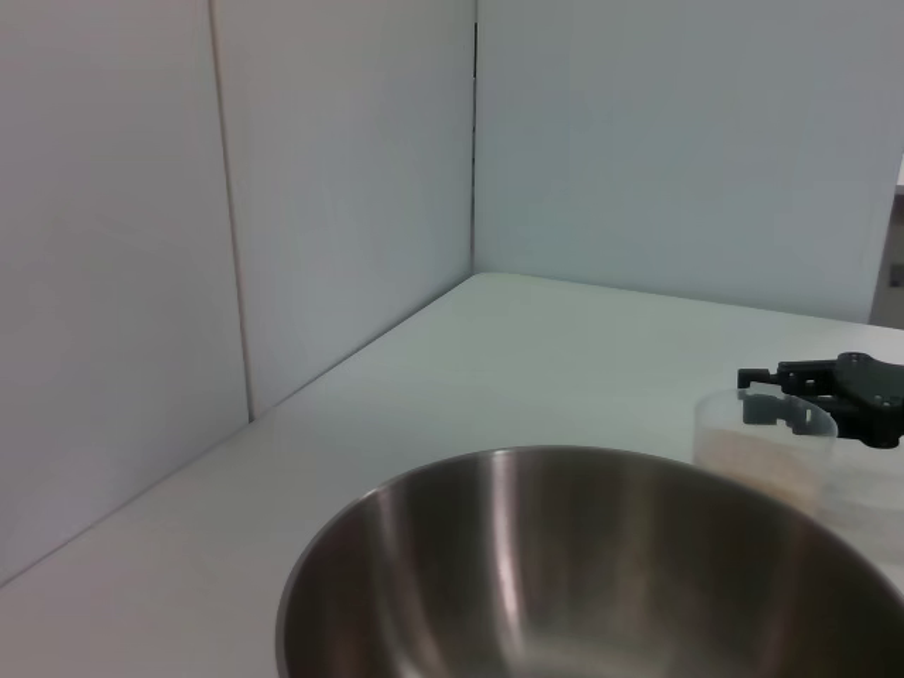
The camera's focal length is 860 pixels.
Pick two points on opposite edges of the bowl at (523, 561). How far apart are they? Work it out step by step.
Physical size ≈ 22.4 cm
Edges: (298, 562), (867, 562)
Size in the image = 867 - 298 = 569 px
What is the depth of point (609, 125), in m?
0.834
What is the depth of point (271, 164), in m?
0.598
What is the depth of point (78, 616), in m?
0.435
